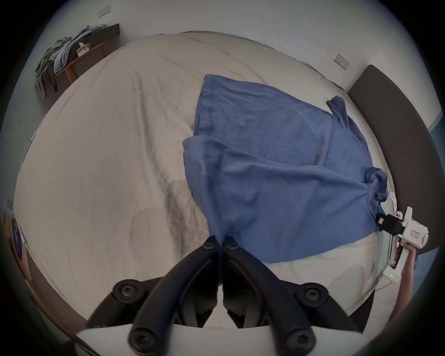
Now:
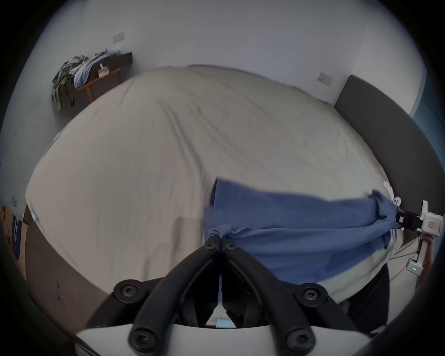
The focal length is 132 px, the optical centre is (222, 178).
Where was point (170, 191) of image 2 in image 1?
[125, 231]
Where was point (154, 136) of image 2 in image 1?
[111, 134]
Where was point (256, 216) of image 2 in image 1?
hidden
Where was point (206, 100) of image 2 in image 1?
[193, 70]
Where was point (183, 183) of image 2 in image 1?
[141, 220]
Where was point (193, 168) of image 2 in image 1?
[155, 194]
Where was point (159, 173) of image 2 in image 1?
[112, 200]
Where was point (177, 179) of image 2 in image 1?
[133, 214]
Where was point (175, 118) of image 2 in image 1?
[144, 100]
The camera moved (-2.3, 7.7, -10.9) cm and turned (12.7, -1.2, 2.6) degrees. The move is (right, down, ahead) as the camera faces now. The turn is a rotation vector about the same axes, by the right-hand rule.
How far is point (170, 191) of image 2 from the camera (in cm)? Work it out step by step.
Match in image 1: (125, 231)
Lens distortion: too large to triangulate
Depth by eye ≈ 22.2 cm
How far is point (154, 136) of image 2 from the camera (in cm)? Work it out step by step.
Match in image 1: (111, 134)
Lens distortion: too large to triangulate
Depth by eye ≈ 29.5 cm
